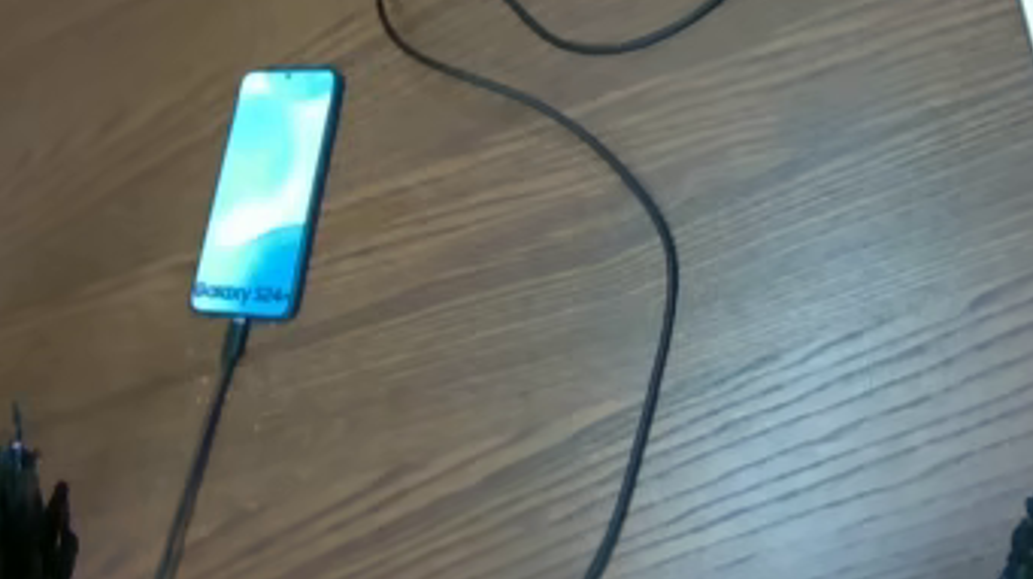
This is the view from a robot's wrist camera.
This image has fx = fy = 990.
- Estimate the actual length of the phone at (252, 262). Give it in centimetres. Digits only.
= 15.7
